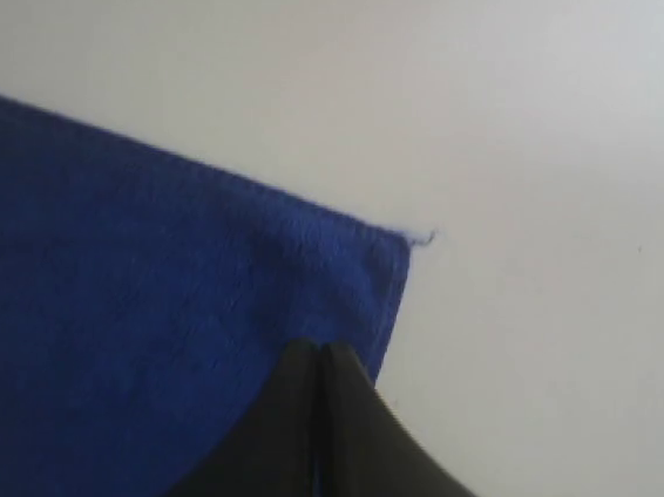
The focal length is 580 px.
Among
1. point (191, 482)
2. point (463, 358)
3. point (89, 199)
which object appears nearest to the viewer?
point (191, 482)

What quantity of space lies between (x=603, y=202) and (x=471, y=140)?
0.067m

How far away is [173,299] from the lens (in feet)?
0.651

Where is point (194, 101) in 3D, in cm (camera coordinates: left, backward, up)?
(4.6, -19.2, 4.9)

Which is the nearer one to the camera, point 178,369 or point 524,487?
point 178,369

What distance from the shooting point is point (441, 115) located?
0.219 m

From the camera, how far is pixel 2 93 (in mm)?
175

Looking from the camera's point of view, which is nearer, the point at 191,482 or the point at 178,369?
the point at 191,482

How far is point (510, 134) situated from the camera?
0.229 metres

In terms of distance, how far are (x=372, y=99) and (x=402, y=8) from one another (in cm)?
3.4

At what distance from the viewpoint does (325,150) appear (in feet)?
0.680

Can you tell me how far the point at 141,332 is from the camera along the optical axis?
19.7 cm

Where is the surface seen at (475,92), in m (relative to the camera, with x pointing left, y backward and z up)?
(-0.055, -0.222, 0.060)

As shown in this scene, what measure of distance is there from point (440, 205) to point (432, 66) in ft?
0.172

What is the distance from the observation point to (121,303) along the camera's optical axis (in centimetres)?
19.3

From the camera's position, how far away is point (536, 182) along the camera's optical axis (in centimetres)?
23.5

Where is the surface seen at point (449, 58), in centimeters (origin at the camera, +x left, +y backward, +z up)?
(-4.4, -21.7, 7.1)

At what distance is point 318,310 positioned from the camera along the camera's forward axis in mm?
213

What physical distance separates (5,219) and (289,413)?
137 mm

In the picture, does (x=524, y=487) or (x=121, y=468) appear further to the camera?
(x=524, y=487)

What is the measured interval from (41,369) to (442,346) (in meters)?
0.145

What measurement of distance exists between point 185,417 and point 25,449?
0.052m

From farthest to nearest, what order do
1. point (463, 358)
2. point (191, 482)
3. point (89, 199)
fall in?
1. point (463, 358)
2. point (89, 199)
3. point (191, 482)
